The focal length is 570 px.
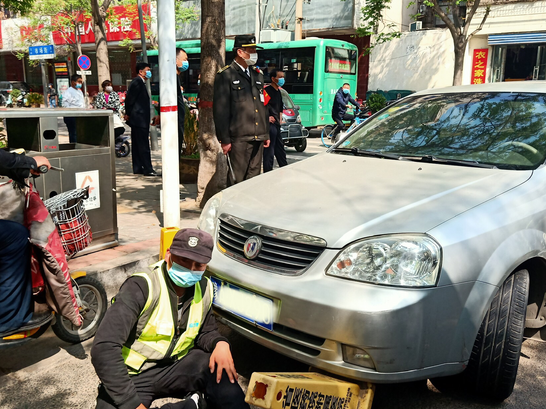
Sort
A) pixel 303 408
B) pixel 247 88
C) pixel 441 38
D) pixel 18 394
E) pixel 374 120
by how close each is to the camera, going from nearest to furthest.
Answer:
pixel 303 408 → pixel 18 394 → pixel 374 120 → pixel 247 88 → pixel 441 38

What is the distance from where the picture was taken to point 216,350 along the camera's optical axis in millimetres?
2699

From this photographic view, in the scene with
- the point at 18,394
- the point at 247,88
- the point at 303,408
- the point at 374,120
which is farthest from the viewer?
the point at 247,88

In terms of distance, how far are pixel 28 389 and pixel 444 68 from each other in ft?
83.0

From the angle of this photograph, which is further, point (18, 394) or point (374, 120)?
point (374, 120)

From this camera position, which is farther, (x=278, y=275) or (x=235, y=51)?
(x=235, y=51)

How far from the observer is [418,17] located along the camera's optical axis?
23196 millimetres

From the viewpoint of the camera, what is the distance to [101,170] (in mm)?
4738

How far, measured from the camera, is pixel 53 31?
31809mm

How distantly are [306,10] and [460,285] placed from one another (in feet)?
90.4

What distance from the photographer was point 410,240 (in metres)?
2.59

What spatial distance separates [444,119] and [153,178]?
666 cm

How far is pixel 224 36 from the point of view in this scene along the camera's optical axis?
7.14m

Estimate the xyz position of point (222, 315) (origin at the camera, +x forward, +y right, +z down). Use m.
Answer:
(3.12, -0.28, 0.61)

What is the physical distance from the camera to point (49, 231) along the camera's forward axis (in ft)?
10.5

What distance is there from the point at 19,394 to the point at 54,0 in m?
27.7

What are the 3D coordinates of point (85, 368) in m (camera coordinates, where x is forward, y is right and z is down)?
(3.41, -1.12, 0.98)

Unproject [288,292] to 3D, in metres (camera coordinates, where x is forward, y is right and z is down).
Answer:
(2.68, 0.08, 0.42)

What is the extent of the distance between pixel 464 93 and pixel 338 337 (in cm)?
235

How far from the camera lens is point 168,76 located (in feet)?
15.9

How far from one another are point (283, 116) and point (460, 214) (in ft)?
38.1

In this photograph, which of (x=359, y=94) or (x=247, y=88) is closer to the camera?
(x=247, y=88)

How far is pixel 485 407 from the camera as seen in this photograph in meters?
2.92
